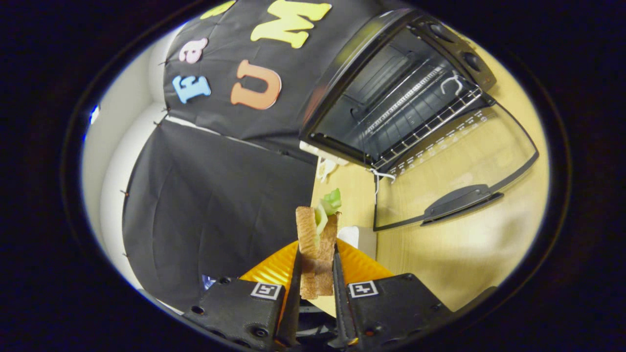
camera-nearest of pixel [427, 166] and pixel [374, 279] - Pixel [374, 279].
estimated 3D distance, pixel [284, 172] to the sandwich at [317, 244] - 94.7 centimeters.
